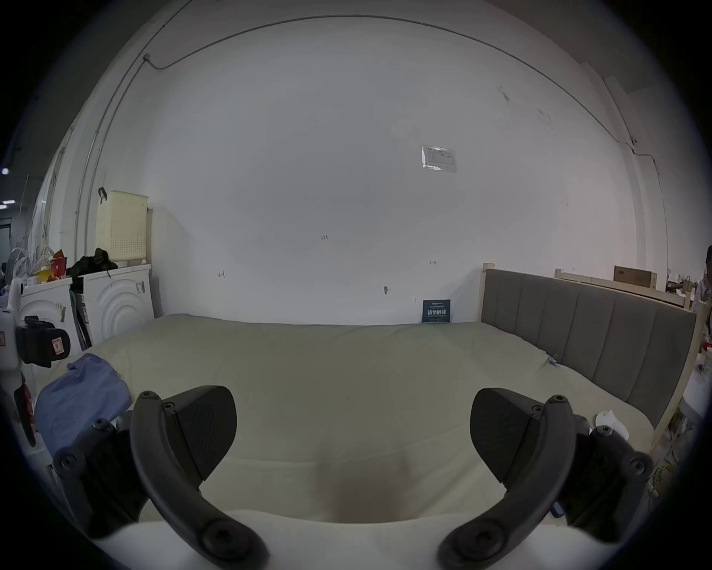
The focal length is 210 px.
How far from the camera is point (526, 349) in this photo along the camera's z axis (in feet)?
2.015

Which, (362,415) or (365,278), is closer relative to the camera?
(362,415)

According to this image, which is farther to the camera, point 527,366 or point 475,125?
point 475,125

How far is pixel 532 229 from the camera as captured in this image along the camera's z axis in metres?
1.134

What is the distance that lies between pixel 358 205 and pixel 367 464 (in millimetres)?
1102

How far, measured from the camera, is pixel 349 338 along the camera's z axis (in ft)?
2.993

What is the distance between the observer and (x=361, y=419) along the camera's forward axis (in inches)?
16.48

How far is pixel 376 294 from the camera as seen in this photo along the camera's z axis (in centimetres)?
115.6

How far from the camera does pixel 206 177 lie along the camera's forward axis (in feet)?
3.343

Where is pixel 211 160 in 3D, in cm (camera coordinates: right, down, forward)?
(-94.4, -81.6, 100.2)

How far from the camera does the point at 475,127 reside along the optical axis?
102.6 centimetres

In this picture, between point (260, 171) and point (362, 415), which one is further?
point (260, 171)

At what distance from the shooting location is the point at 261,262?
1109 mm

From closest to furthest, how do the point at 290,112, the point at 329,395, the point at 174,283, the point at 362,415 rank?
the point at 362,415 < the point at 329,395 < the point at 290,112 < the point at 174,283

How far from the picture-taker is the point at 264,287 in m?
1.127

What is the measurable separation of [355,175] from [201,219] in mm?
994

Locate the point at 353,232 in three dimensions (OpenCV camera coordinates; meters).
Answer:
(-0.016, -0.288, 1.109)

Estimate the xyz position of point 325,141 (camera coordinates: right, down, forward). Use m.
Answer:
(-0.176, -0.834, 1.027)

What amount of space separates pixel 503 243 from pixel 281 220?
1.380m

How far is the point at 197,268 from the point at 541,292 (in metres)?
1.824

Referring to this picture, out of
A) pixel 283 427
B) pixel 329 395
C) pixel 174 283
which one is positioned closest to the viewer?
pixel 283 427

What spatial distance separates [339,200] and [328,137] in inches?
16.07

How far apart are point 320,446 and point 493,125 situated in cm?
194.6
